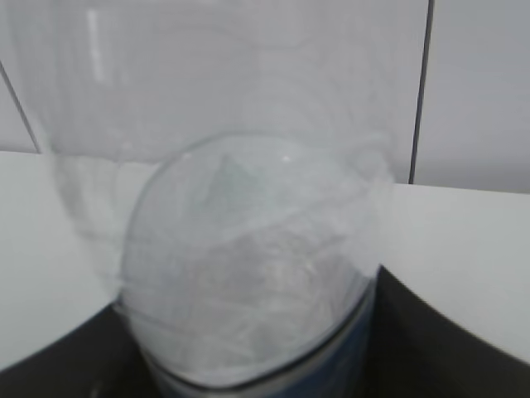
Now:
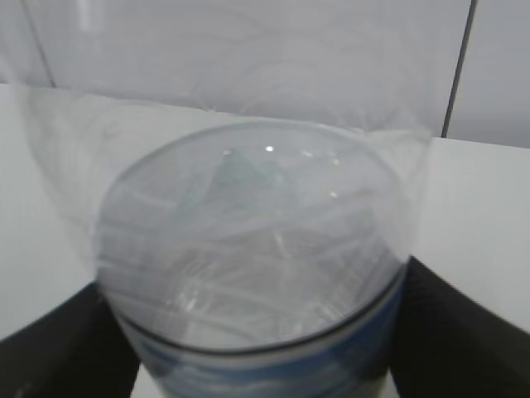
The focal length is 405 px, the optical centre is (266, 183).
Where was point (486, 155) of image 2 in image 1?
[449, 200]
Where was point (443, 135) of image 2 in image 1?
[410, 181]
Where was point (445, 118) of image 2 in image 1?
[411, 166]
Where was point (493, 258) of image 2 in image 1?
[458, 302]
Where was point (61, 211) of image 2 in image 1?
[59, 280]
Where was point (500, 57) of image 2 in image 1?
[452, 113]
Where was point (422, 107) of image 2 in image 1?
[389, 157]
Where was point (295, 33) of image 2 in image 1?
[268, 99]
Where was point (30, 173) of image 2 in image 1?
[27, 243]
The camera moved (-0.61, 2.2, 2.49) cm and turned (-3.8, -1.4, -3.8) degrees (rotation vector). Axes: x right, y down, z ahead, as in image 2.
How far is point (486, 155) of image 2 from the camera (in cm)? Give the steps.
In image 1: (449, 200)
Lens distortion: small
Without the rotation = (449, 200) rotated by (3.8, 1.4, 3.8) degrees = (460, 186)
Shift in y = 186 − 155 = 31 px
Pixels from centre = 186 − 183 = 3 px
Depth = (focal length × move down − pixels from centre × move ahead) ÷ shift = (405 × 2.2 − 3 × 2.49) ÷ 31 = (891 − 7.47) ÷ 31 = 883.53 ÷ 31 = 28.5 cm
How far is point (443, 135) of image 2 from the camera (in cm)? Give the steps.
In image 1: (410, 181)
Lens distortion: small
Without the rotation = (410, 181) rotated by (3.8, 1.4, 3.8) degrees = (422, 164)
Shift in y = 164 − 135 = 29 px
Pixels from centre = 164 − 183 = -19 px
Depth = (focal length × move down − pixels from centre × move ahead) ÷ shift = (405 × 2.2 − (-19) × 2.49) ÷ 29 = (891 − (-47.31)) ÷ 29 = 938.31 ÷ 29 = 32.4 cm
